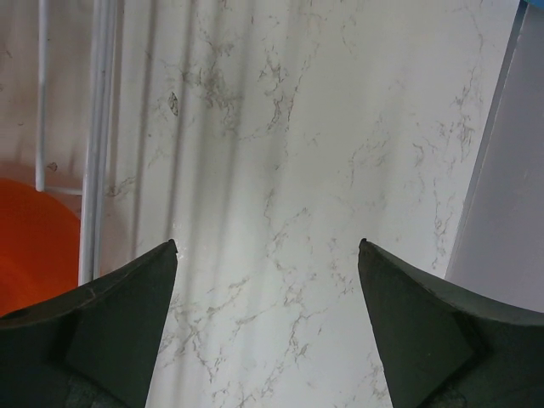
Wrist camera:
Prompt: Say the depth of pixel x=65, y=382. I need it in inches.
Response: around 2.8 inches

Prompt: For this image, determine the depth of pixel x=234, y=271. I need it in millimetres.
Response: around 252 millimetres

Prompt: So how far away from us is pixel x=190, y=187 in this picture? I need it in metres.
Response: around 0.226 metres

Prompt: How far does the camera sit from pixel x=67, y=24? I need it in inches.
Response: around 7.2 inches

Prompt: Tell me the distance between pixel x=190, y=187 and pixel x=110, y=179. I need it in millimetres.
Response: around 50 millimetres

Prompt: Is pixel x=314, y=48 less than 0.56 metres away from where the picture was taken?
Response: yes

